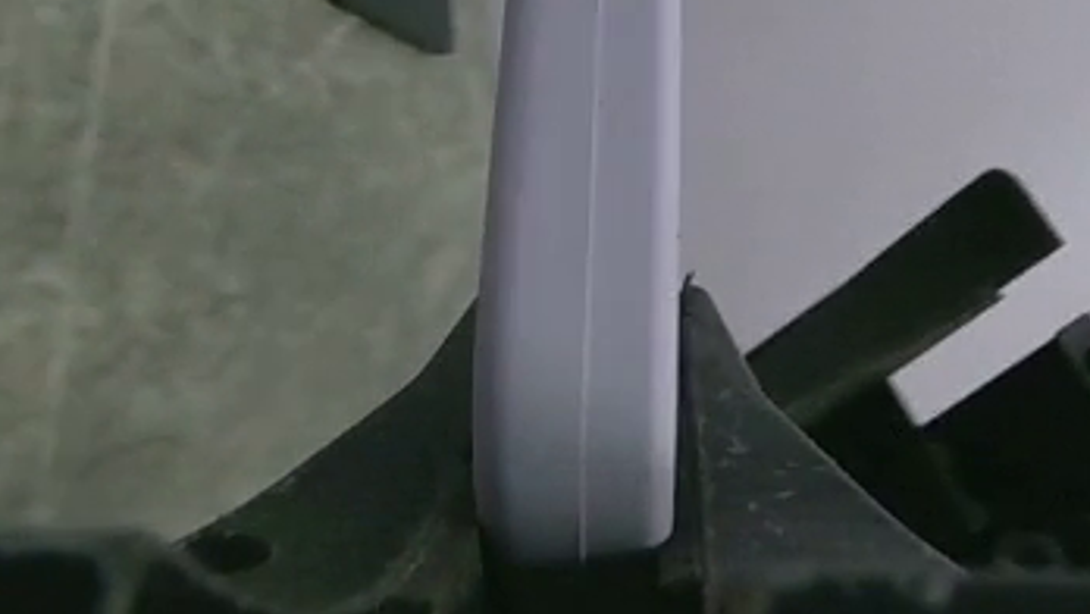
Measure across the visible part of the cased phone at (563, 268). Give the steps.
Real size ≈ 1.2 cm
Endpoints: (484, 266), (678, 271)
Apparent size = √((678 - 484)² + (271 - 266)²) = 194 px
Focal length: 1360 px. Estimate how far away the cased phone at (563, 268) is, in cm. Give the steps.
Depth = focal length × real size / apparent size = 1360 × 1.2 / 194 = 8.4 cm
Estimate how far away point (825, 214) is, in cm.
83.7
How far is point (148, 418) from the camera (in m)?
0.424
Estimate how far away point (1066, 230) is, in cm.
81.3
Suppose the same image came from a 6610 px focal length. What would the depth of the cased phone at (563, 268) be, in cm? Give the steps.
Depth = focal length × real size / apparent size = 6610 × 1.2 / 194 = 40.9 cm
